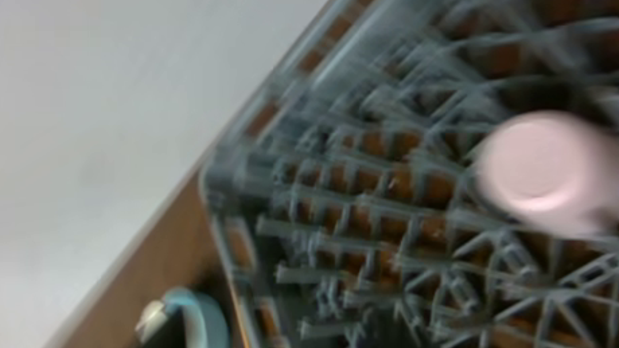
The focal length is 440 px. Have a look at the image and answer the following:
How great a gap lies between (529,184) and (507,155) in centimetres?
2.0

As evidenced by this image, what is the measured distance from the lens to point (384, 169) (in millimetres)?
427

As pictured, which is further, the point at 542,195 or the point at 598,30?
the point at 598,30

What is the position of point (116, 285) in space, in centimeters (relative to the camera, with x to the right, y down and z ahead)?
(-36.8, 21.3, 79.7)

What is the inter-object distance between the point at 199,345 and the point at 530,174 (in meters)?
0.42

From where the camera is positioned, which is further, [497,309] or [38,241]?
[38,241]

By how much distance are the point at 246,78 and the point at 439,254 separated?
34.2 centimetres

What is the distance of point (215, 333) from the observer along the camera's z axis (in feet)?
1.73

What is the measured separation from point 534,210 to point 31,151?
0.55 m

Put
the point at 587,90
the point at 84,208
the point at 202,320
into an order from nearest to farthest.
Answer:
the point at 587,90 < the point at 202,320 < the point at 84,208

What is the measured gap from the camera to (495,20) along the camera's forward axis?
0.37 metres

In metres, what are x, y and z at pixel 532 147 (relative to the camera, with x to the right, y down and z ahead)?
(0.121, -0.015, 0.251)

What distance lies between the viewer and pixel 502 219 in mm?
339

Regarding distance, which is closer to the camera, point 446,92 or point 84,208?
point 446,92

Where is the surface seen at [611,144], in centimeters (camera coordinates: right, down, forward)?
(16.6, -1.6, 25.6)

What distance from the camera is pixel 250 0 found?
49.6cm

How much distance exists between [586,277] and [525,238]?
4.3 centimetres

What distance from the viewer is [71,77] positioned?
47.4 cm

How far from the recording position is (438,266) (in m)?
0.37

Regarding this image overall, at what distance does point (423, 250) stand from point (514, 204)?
0.14 meters

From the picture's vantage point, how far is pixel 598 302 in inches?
11.68

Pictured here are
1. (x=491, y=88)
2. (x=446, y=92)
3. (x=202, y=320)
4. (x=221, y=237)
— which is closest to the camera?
(x=491, y=88)

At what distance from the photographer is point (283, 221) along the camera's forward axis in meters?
0.51
